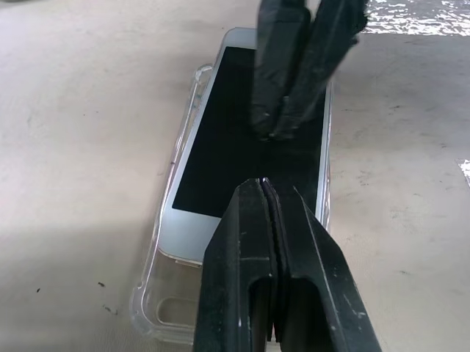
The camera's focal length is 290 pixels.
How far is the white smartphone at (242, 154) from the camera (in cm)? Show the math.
Actual size ~ 5.9 cm
Endpoints: (188, 134), (325, 186)
Size in pixels = sqrt((325 - 188)**2 + (186 - 134)**2) = 147 px
Distance from the camera = focal length * actual size / size in pixels = 290 * 5.9 / 147 = 11.6 cm
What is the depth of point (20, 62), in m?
0.149
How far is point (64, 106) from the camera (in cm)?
13.4
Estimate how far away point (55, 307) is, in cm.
8.6
